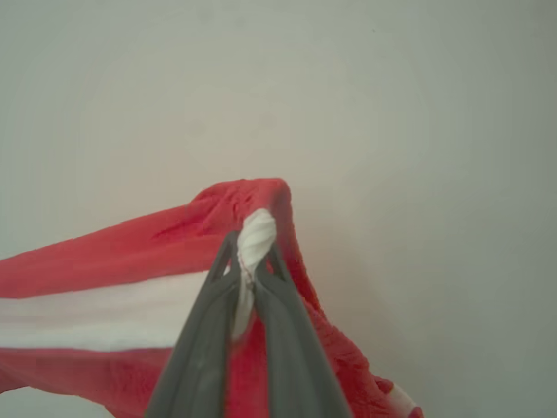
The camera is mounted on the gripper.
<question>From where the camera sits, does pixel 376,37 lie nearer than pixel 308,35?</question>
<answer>Yes</answer>
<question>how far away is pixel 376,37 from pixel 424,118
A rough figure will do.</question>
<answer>82 mm</answer>
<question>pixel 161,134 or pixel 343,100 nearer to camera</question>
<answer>Pixel 343,100</answer>
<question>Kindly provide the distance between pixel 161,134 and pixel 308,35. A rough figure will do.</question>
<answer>206 mm</answer>
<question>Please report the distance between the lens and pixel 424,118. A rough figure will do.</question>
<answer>210 mm</answer>
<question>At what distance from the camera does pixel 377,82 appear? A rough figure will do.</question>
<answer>211 mm</answer>
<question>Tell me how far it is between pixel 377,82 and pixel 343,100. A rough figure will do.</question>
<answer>25 mm</answer>
